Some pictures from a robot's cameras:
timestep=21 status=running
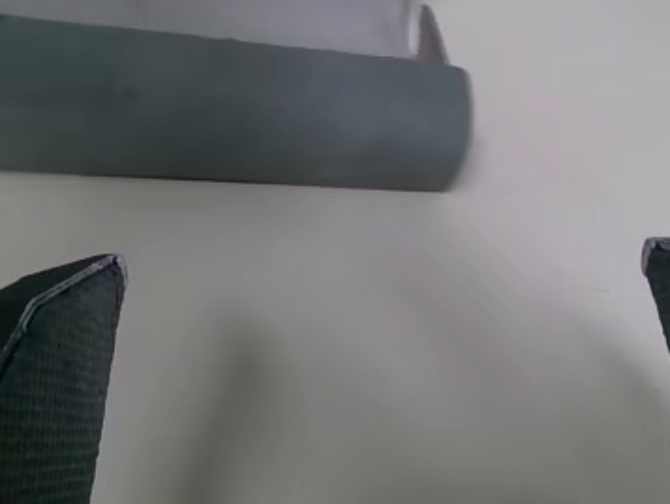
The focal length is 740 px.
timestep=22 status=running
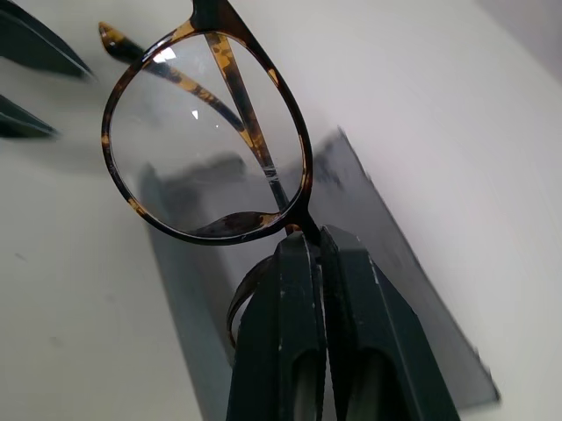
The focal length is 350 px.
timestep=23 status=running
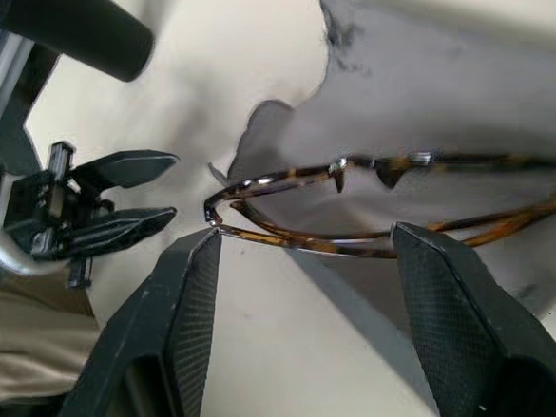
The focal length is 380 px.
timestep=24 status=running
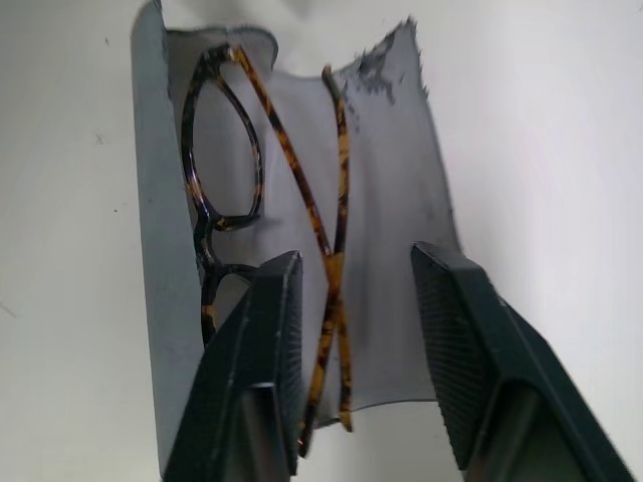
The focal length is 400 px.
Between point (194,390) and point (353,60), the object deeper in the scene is point (353,60).
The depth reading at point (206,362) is 6.3 cm.
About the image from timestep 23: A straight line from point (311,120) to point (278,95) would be 4.0 cm long.
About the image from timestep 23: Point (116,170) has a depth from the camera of 23.6 cm.
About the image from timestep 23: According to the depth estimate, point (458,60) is 15.0 cm from the camera.
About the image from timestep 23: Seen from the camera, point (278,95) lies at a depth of 22.8 cm.
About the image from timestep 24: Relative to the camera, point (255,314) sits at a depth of 6.9 cm.
